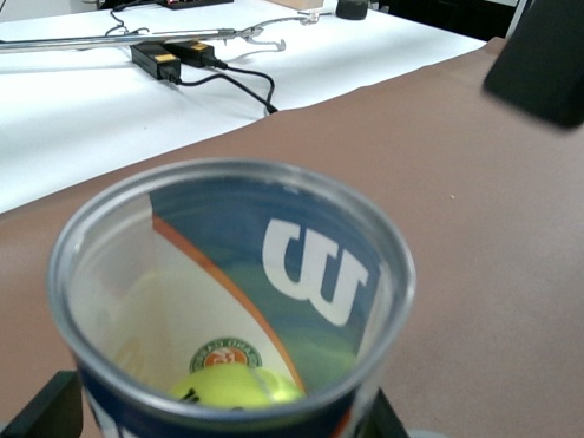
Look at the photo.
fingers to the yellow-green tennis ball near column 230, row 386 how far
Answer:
It measures 7 millimeters.
